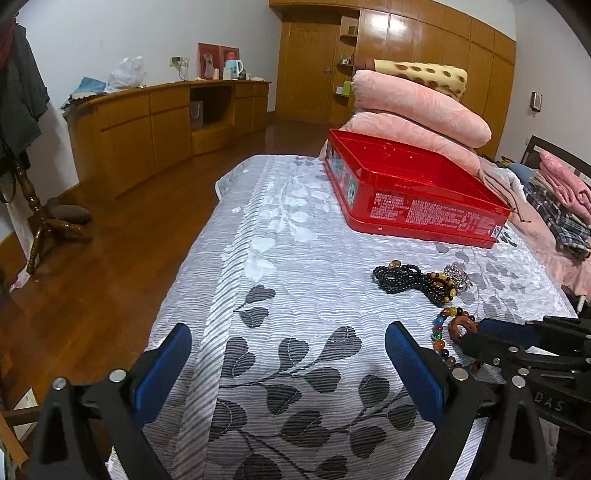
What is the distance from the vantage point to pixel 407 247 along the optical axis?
0.793 ft

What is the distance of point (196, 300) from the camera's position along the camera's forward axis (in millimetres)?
157

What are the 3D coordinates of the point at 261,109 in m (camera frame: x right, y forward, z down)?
(-0.370, 2.438, -1.491)

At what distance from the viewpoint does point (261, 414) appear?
0.100 metres

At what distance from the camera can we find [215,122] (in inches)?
75.61

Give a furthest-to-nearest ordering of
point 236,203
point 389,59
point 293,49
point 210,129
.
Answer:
point 293,49 > point 389,59 > point 210,129 > point 236,203

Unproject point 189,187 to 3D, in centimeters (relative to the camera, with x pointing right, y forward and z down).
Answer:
(-64.3, 135.8, -32.8)

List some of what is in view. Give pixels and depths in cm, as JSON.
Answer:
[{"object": "cabinet", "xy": [151, 128], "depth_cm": 118.9}]

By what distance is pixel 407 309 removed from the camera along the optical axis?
6.73 inches

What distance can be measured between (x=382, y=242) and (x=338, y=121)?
3707 mm

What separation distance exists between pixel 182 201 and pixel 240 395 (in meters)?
1.300

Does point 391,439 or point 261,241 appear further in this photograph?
point 261,241

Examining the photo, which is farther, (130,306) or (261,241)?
(130,306)

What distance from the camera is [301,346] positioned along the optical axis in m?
0.139

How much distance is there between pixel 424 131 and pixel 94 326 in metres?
1.470

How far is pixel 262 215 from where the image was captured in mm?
253

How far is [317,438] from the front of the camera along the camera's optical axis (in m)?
0.092

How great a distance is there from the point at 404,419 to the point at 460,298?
0.137m
